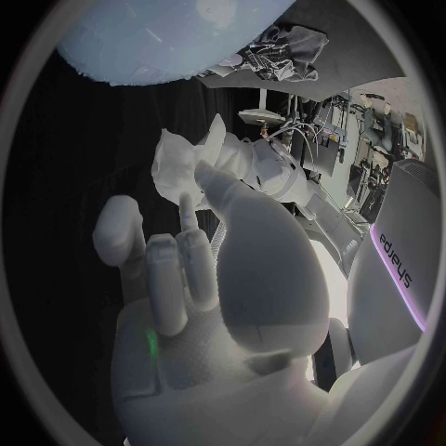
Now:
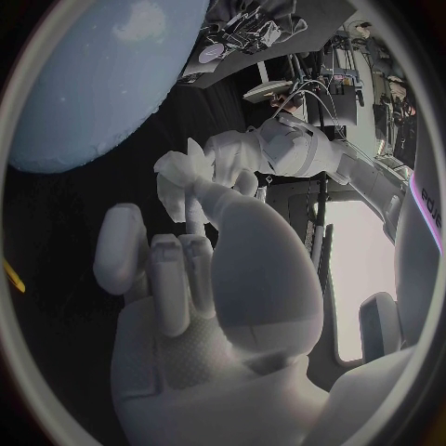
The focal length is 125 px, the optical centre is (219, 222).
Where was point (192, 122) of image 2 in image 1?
[185, 113]
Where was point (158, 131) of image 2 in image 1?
[152, 106]
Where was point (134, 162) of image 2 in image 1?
[120, 124]
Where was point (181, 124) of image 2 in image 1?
[175, 110]
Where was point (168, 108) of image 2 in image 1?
[168, 89]
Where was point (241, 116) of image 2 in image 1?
[229, 129]
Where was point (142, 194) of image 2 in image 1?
[118, 161]
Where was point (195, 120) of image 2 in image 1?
[188, 113]
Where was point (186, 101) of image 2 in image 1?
[186, 91]
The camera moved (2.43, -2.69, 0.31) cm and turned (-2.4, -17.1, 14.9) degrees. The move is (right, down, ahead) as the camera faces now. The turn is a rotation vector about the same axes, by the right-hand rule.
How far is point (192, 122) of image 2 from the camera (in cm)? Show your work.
In image 1: (185, 113)
Lens distortion: too large to triangulate
Depth by eye: about 89.5 cm
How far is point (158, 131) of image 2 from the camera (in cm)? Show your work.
In image 1: (152, 106)
Lens distortion: too large to triangulate
Depth by eye: about 61.9 cm
